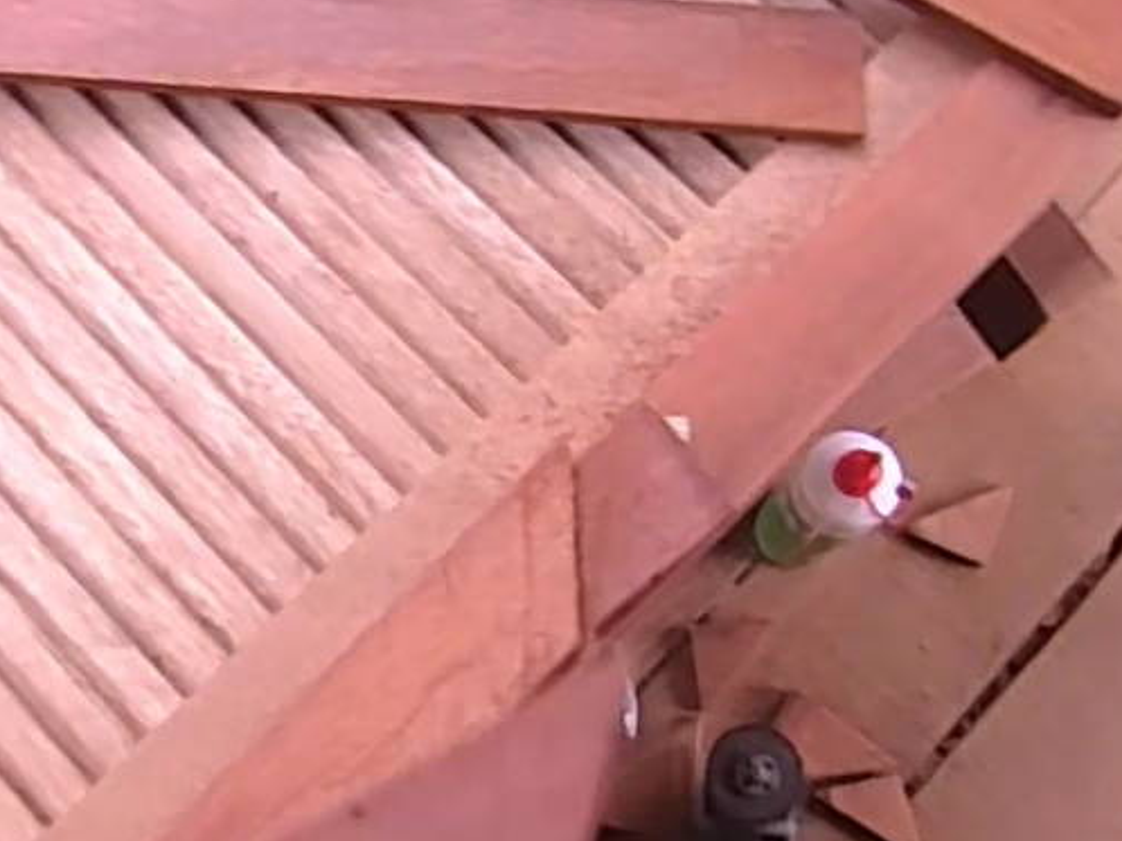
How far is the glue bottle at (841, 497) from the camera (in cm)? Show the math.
Opposite edges: (749, 534), (905, 465)
Real size ≈ 12.2 cm
Size in pixels = √((905 − 749)² + (534 − 465)²) = 171 px
Focal length ≈ 1400 px
Distance = focal length × real size / size in pixels = 1400 × 12.2 / 171 = 99.9 cm
